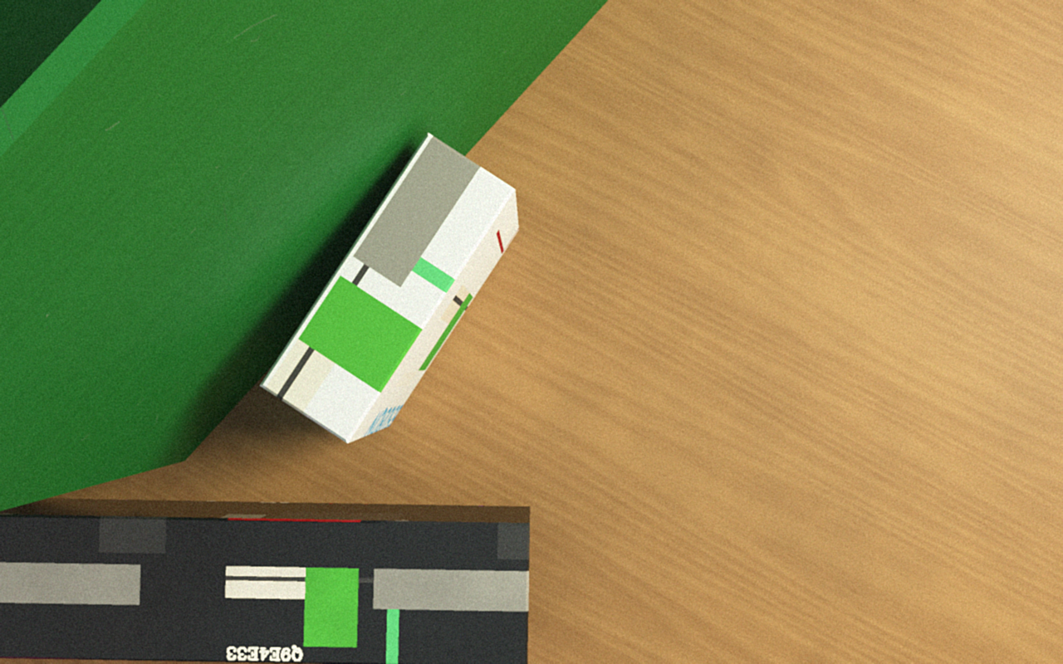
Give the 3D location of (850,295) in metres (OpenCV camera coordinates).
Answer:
(0.114, -0.013, 0.343)

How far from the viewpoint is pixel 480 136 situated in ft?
1.121

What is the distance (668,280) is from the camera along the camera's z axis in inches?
13.52

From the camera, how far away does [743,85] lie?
0.346 m

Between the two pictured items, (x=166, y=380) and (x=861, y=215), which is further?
(x=861, y=215)

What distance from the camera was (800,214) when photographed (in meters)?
0.344

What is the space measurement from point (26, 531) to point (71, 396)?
125 millimetres

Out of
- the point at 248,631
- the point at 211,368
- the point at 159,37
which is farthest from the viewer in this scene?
the point at 248,631

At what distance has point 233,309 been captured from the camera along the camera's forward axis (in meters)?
0.254

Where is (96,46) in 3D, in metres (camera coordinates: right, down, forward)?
(-0.056, -0.037, 0.124)

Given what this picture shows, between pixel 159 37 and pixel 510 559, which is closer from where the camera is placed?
pixel 159 37

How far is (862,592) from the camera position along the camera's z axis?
33.9cm

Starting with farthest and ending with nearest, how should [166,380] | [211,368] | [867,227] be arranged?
[867,227] → [211,368] → [166,380]

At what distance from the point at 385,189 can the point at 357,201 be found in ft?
0.058

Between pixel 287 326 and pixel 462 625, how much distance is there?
0.367 ft

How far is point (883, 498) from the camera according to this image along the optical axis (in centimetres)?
34.1

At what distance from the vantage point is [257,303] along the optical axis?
0.268 meters

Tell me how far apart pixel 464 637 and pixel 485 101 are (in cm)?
17.0

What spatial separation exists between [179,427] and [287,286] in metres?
0.060

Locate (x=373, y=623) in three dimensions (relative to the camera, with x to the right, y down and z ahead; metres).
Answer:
(-0.050, 0.092, 0.301)

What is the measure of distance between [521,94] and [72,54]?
0.234 metres

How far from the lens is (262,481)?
341mm
